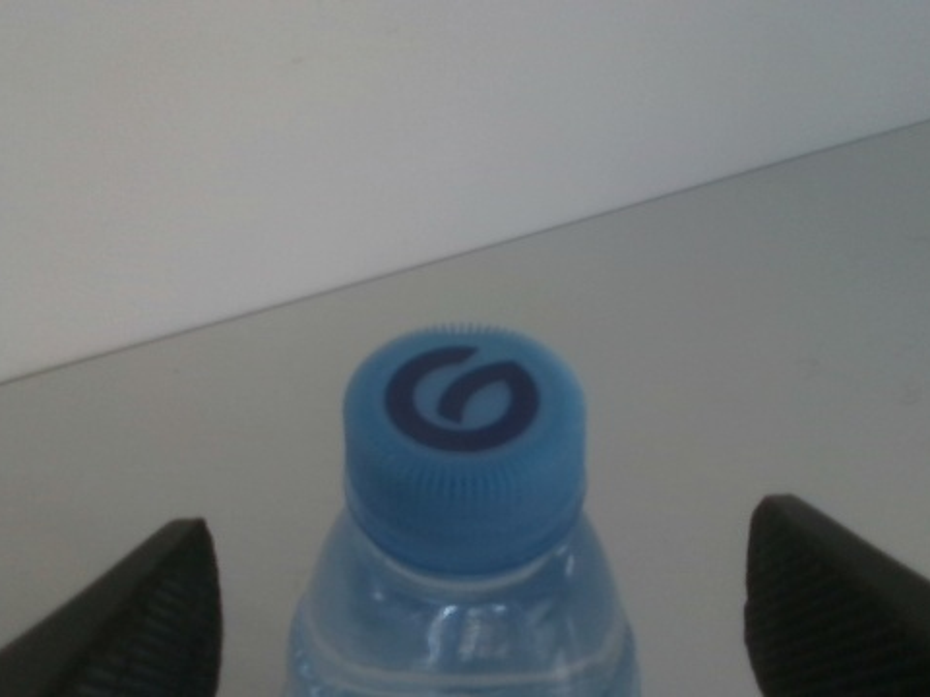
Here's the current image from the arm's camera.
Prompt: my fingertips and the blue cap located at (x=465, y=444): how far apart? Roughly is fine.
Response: 22 cm

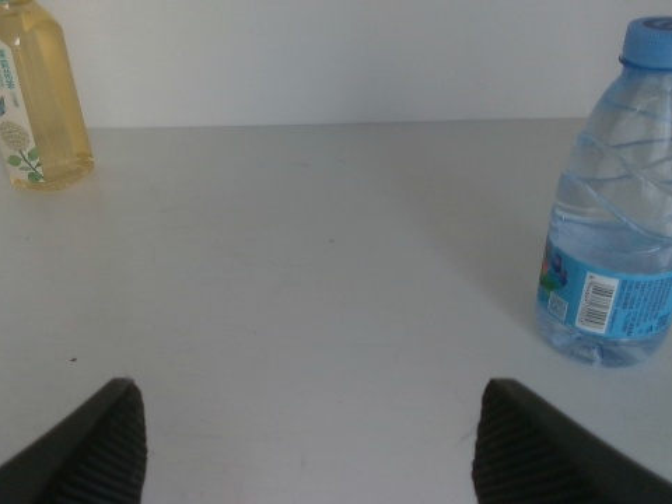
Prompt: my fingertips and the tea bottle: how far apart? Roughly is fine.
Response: 45 cm

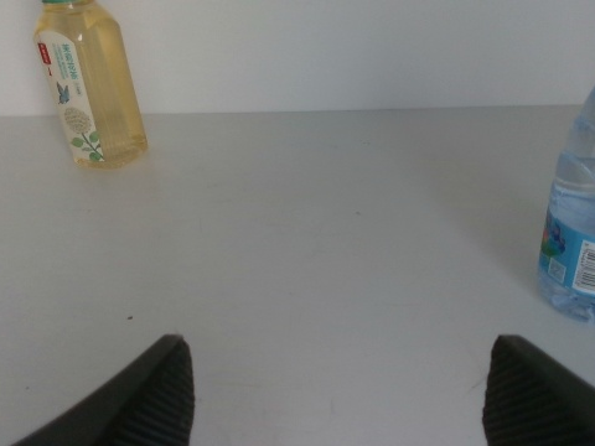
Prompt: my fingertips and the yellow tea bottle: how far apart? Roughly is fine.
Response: 45 cm

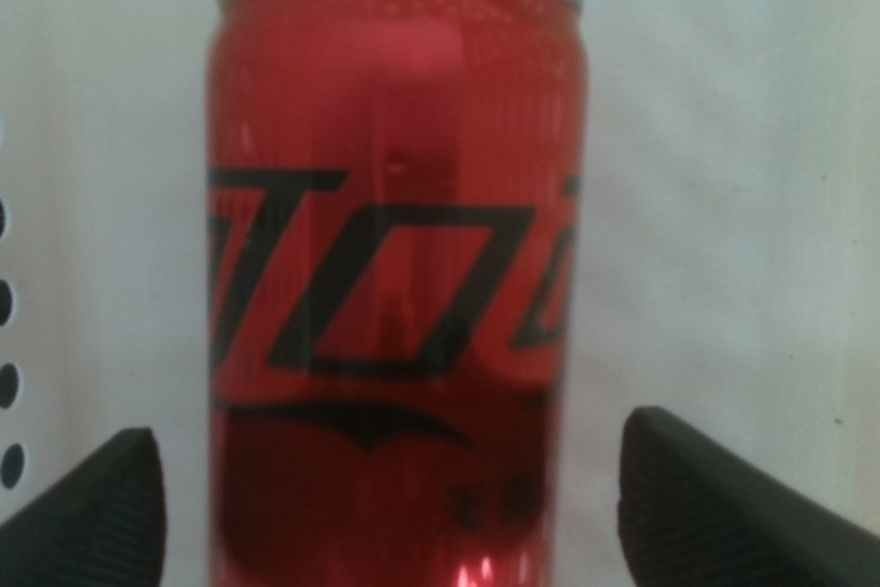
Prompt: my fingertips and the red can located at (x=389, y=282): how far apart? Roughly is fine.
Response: 3 cm

